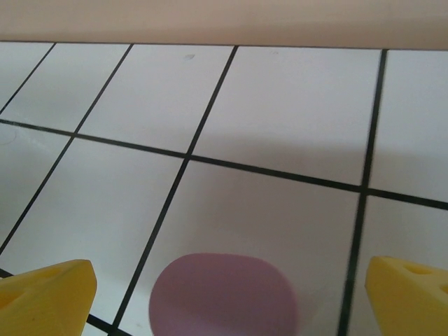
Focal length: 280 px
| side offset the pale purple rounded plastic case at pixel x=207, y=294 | Left: 0.4 inches. |
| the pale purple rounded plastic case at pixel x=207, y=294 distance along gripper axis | 0.5 inches. |
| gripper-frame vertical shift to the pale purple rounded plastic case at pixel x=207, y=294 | Down: 1.0 inches. |
